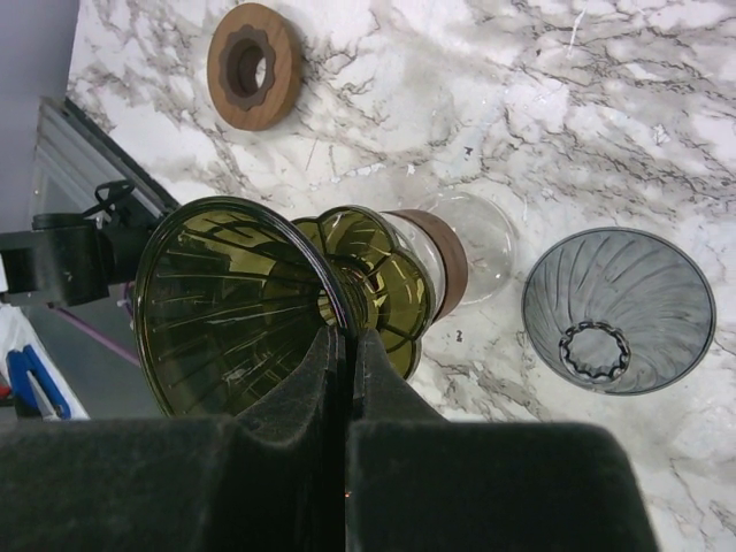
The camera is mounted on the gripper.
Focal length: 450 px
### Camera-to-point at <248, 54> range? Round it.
around 39 cm

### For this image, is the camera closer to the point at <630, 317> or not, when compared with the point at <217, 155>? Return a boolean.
true

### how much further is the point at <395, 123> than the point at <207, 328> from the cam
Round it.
around 15 cm

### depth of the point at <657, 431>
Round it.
around 28 cm

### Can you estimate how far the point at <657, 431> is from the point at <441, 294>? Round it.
around 18 cm

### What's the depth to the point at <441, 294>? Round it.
around 23 cm

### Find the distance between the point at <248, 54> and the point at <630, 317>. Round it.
around 36 cm

